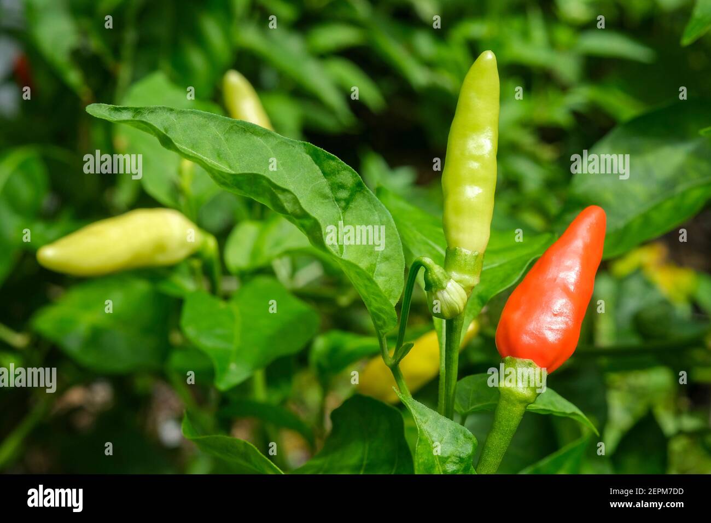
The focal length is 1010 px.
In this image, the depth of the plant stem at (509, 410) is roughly 0.165 m.
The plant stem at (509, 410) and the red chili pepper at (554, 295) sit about 0.020 m from each other.
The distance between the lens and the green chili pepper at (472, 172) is 0.165 m.
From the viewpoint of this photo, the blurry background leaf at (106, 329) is 0.255 m away.
